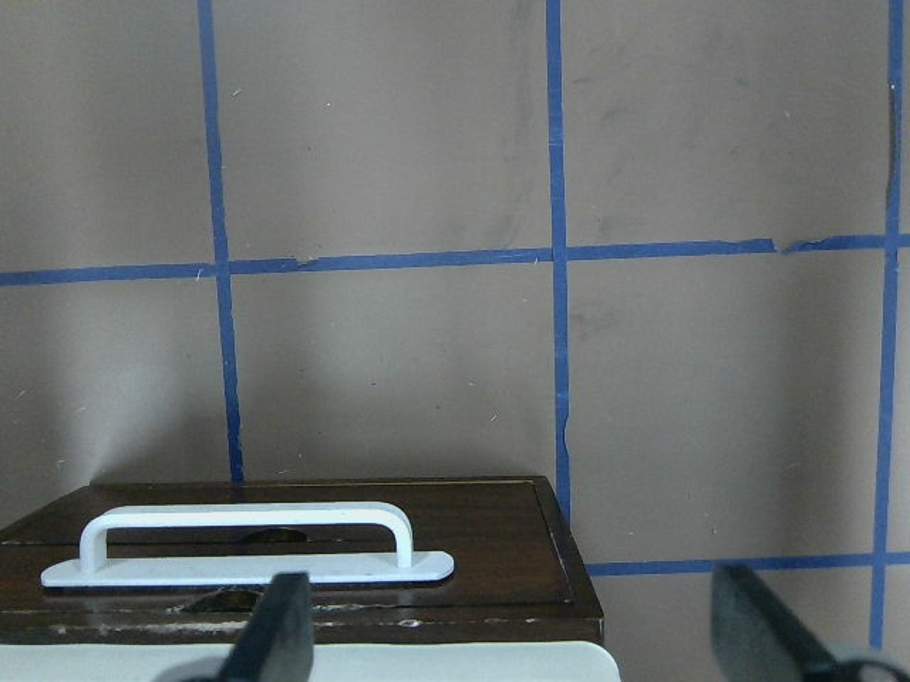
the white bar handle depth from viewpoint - 13 inches.
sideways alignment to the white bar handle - Left 4 inches.
